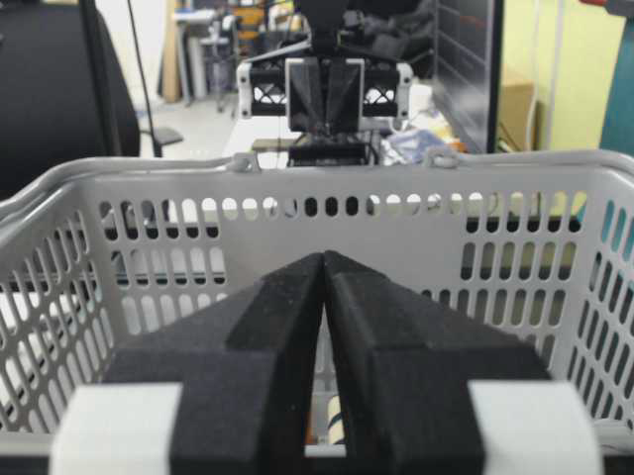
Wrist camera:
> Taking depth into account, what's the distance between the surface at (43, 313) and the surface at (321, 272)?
The estimated distance from the surface at (321, 272) to the surface at (43, 313) is 26.7cm.
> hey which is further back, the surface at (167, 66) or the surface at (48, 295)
Between the surface at (167, 66) and the surface at (48, 295), the object deeper in the scene is the surface at (167, 66).
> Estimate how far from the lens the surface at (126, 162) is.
The z-distance from the camera to the surface at (126, 162) is 41.6cm.
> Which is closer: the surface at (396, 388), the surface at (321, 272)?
Of the surface at (396, 388) and the surface at (321, 272), the lower depth value goes to the surface at (396, 388).
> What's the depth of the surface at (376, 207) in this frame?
The depth of the surface at (376, 207) is 41.7cm.
